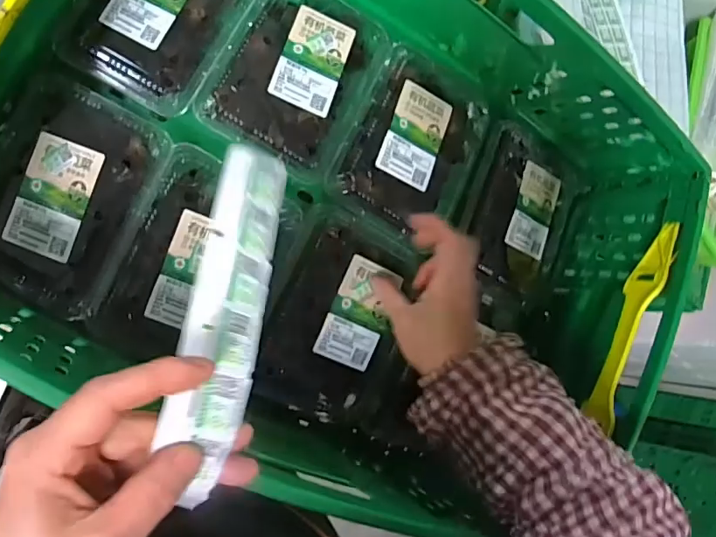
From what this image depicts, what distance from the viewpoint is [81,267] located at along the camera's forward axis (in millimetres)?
372

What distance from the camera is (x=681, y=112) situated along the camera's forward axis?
62.0 cm

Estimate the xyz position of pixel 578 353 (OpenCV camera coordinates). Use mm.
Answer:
(240, 97, 544)

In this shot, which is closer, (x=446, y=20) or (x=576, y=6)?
(x=446, y=20)

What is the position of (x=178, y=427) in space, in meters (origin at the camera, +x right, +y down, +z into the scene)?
(-0.069, 0.066, 0.200)

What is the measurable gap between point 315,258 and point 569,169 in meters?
0.332

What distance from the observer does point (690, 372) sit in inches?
63.04

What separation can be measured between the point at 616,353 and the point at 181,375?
0.450 meters

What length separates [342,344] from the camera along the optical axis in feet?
1.519

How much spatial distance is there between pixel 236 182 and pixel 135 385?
0.380 ft

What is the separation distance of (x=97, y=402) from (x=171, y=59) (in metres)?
0.314

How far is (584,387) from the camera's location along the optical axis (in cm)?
51.5

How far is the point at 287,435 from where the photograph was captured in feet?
1.526

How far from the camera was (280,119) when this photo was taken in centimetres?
46.9

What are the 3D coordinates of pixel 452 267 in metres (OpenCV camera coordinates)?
(0.072, 0.000, 0.404)

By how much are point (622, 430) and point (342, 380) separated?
284 mm

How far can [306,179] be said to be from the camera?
47.9cm

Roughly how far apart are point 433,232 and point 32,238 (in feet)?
1.015

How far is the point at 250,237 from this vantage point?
24.4 cm
